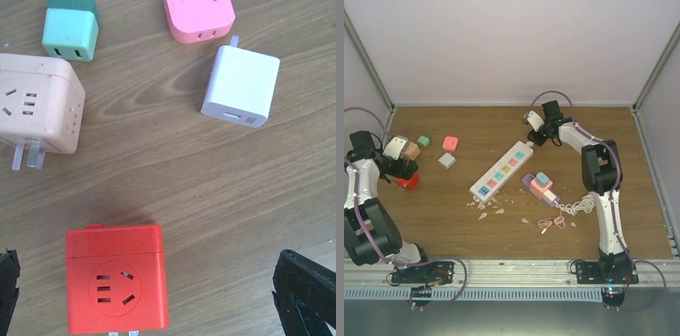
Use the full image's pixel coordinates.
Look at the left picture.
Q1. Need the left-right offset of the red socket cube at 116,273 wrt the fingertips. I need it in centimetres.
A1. left: 1.6

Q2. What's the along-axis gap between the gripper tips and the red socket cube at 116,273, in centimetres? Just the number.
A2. 4.7

